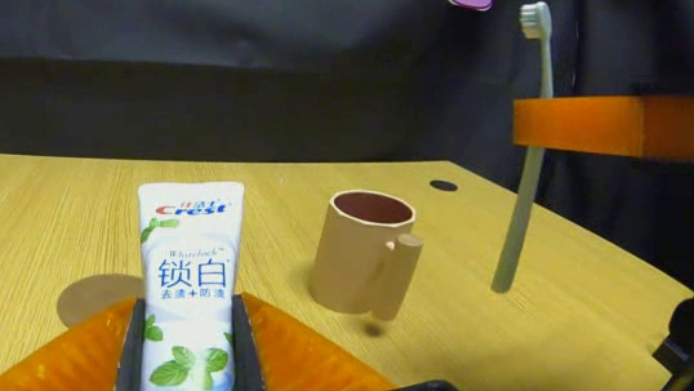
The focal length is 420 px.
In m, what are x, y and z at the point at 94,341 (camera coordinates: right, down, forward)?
(-0.071, 0.055, 0.103)

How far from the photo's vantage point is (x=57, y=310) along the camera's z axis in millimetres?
246

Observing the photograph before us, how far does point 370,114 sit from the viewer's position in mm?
756

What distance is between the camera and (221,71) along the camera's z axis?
59.1cm

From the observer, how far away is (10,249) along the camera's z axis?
11.31 inches

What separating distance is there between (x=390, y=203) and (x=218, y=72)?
15.34 inches

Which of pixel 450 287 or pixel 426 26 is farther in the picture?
pixel 426 26

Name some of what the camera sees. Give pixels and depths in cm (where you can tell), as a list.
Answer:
- round brown coaster (97, 298): 27.6 cm
- white toothpaste tube (188, 269): 13.2 cm
- toothbrush (528, 165)
- beige cup (361, 252): 31.6 cm

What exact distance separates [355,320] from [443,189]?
0.44m

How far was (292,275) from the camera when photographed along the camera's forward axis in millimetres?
386

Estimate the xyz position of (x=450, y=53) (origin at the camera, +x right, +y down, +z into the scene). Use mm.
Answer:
(227, -300, 771)

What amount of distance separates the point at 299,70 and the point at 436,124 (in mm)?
325

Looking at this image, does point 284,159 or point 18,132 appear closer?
point 18,132

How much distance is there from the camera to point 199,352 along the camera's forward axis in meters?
0.12

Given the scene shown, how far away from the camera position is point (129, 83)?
1.731 feet

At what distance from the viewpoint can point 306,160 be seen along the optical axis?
0.74m

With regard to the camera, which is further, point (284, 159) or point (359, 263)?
point (284, 159)

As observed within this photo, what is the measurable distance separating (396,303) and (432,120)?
1.910ft
